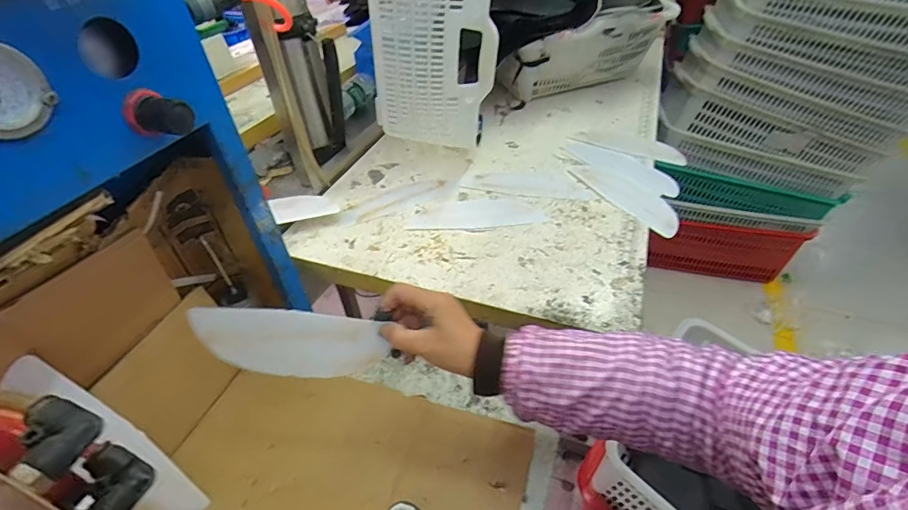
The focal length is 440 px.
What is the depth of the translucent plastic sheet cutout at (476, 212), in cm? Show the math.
Opposite edges: (405, 226), (544, 215)
True size ≈ 22.5 cm
Size in pixels = √((544 - 405)² + (226 - 215)²) = 139 px
Distance = focal length × true size / size in pixels = 440 × 22.5 / 139 = 71.2 cm
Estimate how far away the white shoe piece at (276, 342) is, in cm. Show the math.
Opposite edges: (193, 333), (391, 348)
True size ≈ 20.6 cm
Size in pixels = √((391 - 193)² + (348 - 333)²) = 199 px
Distance = focal length × true size / size in pixels = 440 × 20.6 / 199 = 45.5 cm
